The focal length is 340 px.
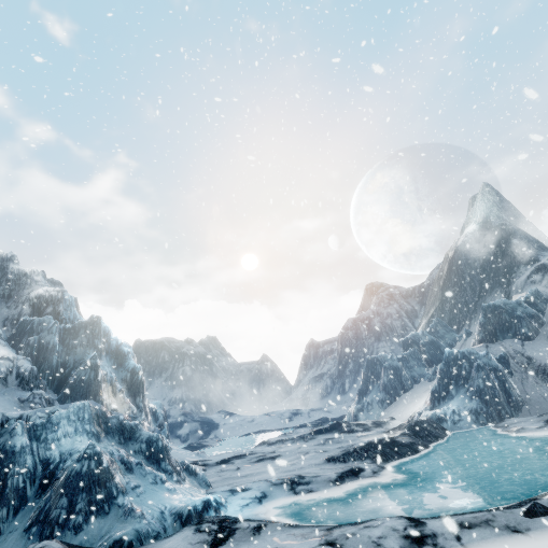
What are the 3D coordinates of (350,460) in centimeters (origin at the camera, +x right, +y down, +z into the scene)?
(430, 1048, 2070)

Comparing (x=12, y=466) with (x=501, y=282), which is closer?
(x=12, y=466)

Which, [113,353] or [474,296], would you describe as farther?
[474,296]

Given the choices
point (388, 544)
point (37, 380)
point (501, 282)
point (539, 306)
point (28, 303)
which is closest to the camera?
point (388, 544)

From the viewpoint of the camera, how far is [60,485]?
44.3 ft

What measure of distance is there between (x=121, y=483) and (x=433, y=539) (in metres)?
11.7

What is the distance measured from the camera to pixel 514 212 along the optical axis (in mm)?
58544

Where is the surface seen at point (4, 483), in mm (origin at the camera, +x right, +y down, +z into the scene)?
(-10323, 7965, 13575)

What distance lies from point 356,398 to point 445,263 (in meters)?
31.5

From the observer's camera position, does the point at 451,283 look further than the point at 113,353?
Yes

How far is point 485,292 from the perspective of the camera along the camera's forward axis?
166 feet

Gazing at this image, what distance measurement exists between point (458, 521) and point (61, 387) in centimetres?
3039

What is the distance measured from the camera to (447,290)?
55731 mm

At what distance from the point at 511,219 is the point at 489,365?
36.9 metres

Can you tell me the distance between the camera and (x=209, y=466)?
2578 centimetres

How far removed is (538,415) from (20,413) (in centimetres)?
3354

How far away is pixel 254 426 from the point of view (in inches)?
2456

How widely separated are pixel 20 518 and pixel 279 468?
13.2 meters

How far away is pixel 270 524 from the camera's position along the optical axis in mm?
11421

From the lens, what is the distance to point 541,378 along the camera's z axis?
30125 millimetres

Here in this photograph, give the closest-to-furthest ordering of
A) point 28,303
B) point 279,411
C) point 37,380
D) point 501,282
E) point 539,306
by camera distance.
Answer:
1. point 37,380
2. point 28,303
3. point 539,306
4. point 501,282
5. point 279,411

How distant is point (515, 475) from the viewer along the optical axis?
1502cm

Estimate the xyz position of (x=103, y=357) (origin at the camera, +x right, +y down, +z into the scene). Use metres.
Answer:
(-16.86, 8.15, 34.32)
